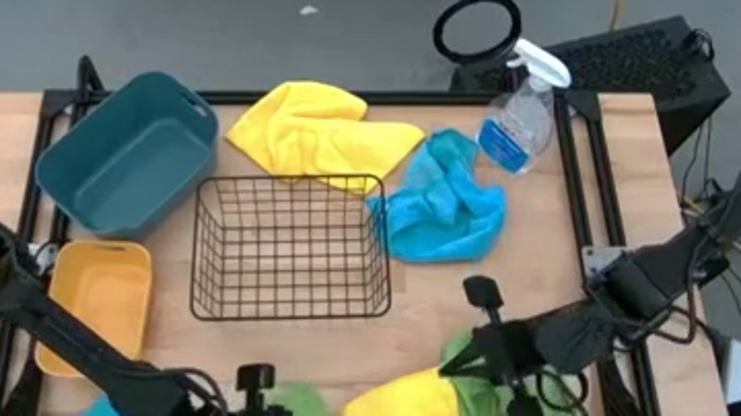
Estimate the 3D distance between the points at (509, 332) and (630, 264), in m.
0.147
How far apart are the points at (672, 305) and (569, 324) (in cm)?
13.1
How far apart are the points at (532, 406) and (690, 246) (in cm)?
24.1
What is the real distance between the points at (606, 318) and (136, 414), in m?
0.478
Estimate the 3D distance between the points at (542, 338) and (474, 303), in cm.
8.4
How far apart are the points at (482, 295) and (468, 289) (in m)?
0.018
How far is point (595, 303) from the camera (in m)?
0.689
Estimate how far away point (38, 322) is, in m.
0.642
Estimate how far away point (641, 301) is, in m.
0.685
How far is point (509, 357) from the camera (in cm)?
68.7
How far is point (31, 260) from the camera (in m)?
0.936
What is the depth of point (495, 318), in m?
0.782
